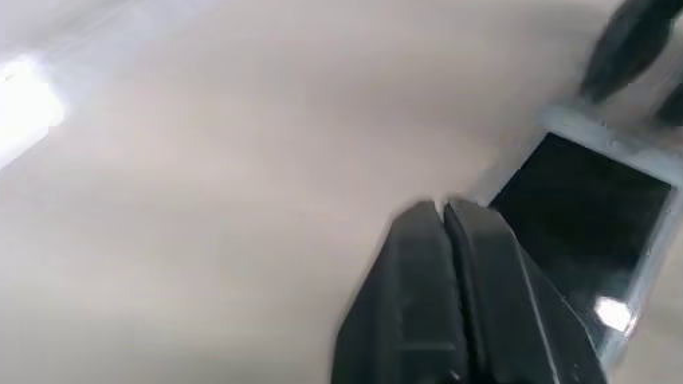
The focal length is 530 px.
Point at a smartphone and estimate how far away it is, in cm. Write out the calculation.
Location: (593, 200)
Edges: (476, 187), (659, 268)
Span in pixels = √((659 - 476)² + (268 - 187)²) = 200 px
Physical span ≈ 6.1 cm
Distance from the camera = focal length × physical span / span in pixels = 530 × 6.1 / 200 = 16.2 cm
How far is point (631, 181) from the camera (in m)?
0.183
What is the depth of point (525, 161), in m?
0.188
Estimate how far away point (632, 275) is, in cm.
15.6
